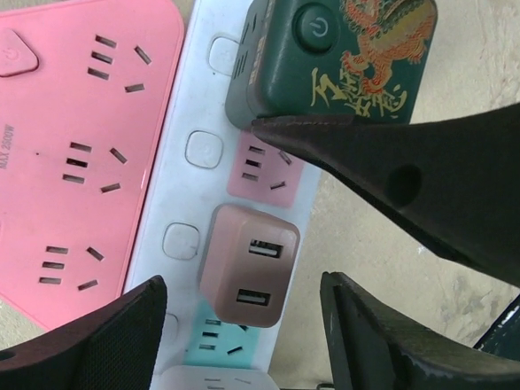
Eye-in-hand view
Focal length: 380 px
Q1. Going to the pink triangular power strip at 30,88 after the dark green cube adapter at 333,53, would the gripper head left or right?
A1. Left

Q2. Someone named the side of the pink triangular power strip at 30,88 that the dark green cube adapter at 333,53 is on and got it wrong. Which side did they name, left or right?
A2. Left

